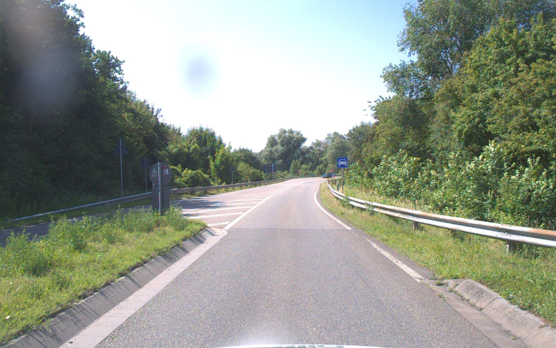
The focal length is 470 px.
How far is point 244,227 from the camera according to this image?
534 inches

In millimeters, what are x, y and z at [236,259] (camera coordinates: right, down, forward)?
(-839, 1534, 8504)

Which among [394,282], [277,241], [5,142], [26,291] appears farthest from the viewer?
[5,142]

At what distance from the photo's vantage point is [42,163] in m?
25.1

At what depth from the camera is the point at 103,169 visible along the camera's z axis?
104 feet

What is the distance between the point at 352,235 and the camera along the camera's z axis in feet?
39.3

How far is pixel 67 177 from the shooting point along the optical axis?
25693 mm

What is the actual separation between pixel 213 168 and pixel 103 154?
36.7m

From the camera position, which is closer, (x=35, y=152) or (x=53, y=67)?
(x=53, y=67)

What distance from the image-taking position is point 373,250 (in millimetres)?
9580

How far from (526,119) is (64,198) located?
21517mm

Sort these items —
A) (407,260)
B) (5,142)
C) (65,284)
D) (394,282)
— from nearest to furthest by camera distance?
(65,284)
(394,282)
(407,260)
(5,142)

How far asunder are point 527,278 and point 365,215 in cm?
1092

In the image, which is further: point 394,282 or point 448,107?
point 448,107

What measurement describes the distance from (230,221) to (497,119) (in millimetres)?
11104

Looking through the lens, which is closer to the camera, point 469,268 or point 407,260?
point 469,268

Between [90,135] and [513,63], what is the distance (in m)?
22.5

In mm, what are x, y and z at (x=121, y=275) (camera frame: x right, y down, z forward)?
(-2148, 1329, 6238)

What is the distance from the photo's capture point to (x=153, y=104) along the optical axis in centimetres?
4169

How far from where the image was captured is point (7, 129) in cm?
2348

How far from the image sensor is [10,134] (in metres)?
22.7

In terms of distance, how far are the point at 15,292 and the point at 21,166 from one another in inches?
801

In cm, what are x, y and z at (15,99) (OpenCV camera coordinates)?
(-1382, -352, 2424)
